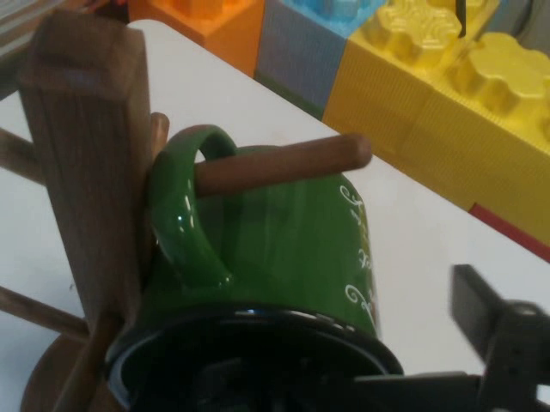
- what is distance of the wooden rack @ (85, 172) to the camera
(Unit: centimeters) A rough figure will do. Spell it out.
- twelve centimetres
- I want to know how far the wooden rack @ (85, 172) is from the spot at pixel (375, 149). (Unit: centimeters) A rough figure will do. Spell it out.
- ninety-three centimetres
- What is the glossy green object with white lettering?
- A green mug.
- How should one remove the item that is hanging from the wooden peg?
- Hold it securely and slide it gently off the free end of the peg, taking care not to knock it against the wood.
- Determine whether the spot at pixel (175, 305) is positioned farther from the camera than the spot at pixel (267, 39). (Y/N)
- N
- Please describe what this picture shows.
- A green mug hangs by its handle from a peg of a brown wooden rack on a white surface, with large colourful toy-style blocks behind it.
